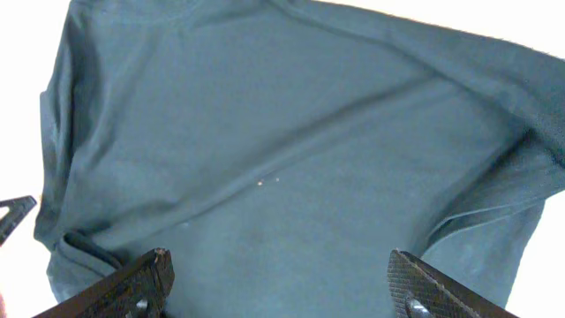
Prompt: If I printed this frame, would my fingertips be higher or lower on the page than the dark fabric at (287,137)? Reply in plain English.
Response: The fingertips are lower in the frame.

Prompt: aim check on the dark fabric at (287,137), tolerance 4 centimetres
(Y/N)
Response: Y

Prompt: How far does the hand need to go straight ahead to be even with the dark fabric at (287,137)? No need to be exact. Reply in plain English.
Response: Depth-wise, along the approach, the dark fabric at (287,137) lies in front of the fingers by 0.19 metres.

